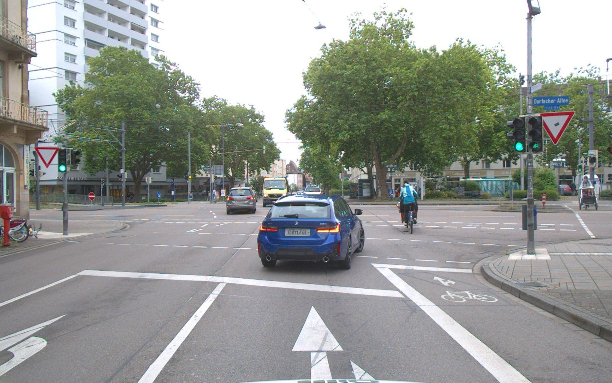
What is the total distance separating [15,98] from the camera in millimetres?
26295

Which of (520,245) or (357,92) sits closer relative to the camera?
(520,245)

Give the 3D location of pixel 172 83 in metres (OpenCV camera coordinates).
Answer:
(-20.01, -14.53, 74.58)

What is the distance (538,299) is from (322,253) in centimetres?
373

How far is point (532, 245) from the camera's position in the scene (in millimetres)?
14164

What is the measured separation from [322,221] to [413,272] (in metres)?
2.08

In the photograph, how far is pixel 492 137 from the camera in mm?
78377

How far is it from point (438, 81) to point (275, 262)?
1763 inches

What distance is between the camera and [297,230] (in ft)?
31.2

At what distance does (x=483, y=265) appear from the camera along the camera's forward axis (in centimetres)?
1062

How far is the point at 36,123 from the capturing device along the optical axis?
27918 mm

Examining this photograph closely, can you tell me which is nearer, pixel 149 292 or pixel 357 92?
pixel 149 292

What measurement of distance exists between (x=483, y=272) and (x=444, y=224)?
35.0 feet

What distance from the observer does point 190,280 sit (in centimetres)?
908

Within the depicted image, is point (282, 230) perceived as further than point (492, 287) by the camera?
Yes

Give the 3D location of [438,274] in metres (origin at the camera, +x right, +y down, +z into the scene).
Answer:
(2.41, 1.55, 9.76)

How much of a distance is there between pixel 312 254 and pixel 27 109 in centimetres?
2205

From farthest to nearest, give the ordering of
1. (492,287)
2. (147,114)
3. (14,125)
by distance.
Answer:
(147,114) → (14,125) → (492,287)

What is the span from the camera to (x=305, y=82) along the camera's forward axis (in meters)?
57.4

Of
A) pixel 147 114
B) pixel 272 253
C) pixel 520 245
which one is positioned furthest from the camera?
pixel 147 114

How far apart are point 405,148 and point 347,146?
36.6ft

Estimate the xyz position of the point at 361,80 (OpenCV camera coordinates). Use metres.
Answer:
(5.12, -10.42, 52.25)

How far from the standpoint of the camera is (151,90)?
7075 centimetres
